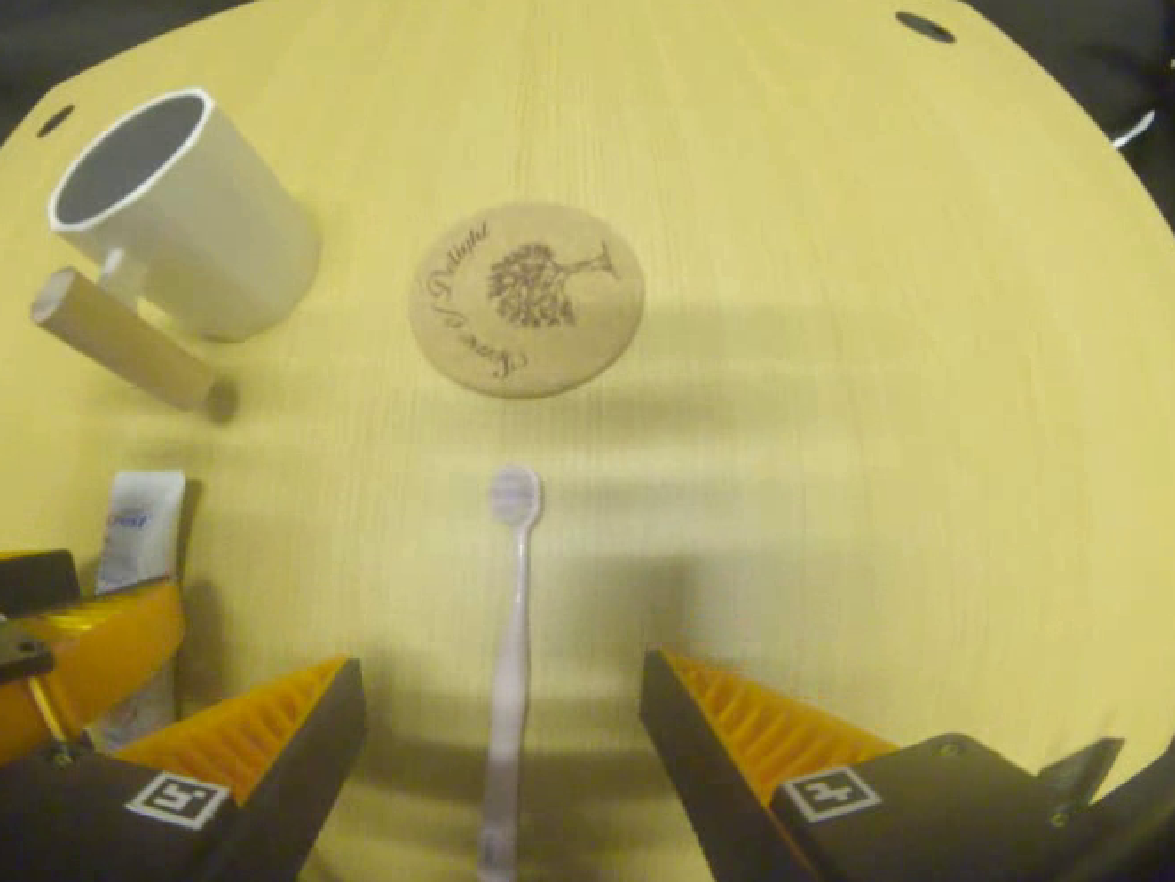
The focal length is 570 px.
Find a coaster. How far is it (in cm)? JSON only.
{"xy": [526, 283], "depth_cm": 21.3}
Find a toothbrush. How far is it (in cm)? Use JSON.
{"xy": [517, 501], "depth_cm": 18.7}
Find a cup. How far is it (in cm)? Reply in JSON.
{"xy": [171, 203], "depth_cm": 14.7}
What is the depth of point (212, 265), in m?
0.18
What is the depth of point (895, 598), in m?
0.15
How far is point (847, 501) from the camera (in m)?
0.17
